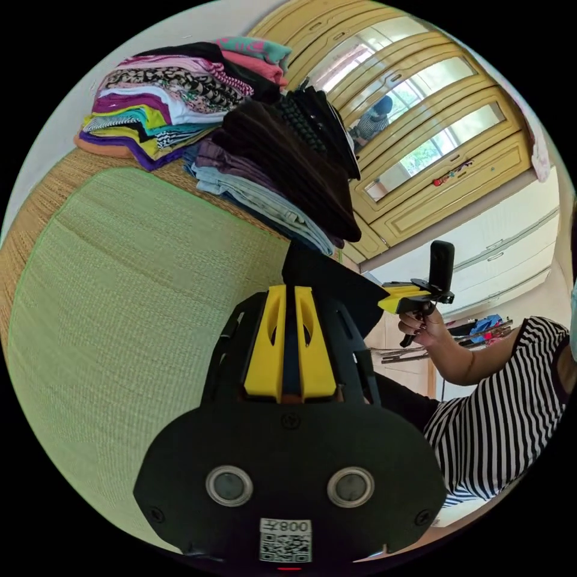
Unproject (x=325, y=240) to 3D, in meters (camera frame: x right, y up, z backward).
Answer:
(0.086, 0.141, -0.415)

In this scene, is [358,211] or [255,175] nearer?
[255,175]

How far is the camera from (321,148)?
0.445 meters

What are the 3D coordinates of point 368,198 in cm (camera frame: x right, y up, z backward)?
(56.9, 71.6, -105.9)

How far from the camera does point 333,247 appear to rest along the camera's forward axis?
0.441 meters

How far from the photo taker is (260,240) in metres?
0.367

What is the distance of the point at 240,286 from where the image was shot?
0.305 metres

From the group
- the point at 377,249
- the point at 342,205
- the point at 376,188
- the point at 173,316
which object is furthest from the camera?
the point at 377,249

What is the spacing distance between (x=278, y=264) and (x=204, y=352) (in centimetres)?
23.5

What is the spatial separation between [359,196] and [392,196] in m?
0.260

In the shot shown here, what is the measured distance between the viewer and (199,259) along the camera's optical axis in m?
0.277

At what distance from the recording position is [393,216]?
1.138 metres

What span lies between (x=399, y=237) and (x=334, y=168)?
47.84 inches

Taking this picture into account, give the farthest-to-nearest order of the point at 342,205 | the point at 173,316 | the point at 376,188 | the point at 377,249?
1. the point at 377,249
2. the point at 376,188
3. the point at 342,205
4. the point at 173,316

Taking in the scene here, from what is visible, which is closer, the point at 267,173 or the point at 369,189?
the point at 267,173

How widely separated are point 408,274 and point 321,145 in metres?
1.697

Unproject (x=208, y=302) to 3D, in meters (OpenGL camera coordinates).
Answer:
(-0.141, -0.011, -0.265)

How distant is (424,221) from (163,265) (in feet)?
5.599

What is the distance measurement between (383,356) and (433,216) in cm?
140.8

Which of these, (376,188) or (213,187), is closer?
(213,187)

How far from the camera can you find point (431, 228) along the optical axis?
3.759 feet

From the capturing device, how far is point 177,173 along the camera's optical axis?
0.291 m

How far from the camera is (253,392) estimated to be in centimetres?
6.2
